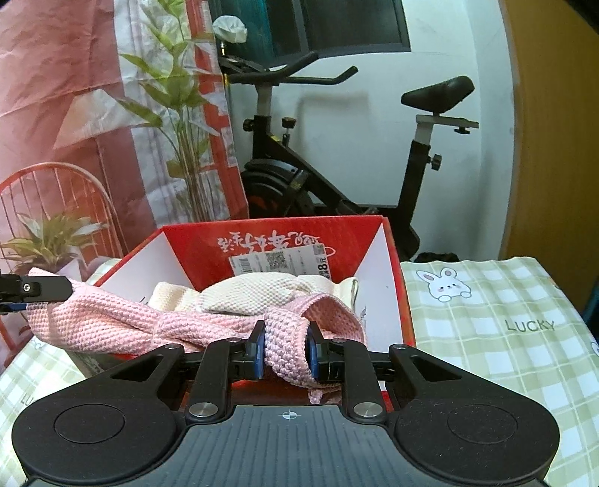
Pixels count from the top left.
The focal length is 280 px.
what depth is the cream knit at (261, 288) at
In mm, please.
Somewhere near 296 mm.
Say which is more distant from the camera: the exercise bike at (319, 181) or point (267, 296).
Probably the exercise bike at (319, 181).
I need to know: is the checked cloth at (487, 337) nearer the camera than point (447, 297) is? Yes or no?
yes
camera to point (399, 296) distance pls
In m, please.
Roughly 0.186 m from the viewpoint.
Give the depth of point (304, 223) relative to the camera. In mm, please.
I'd estimate 325 mm.
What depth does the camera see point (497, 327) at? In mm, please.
The camera is 275 mm from point (497, 327).
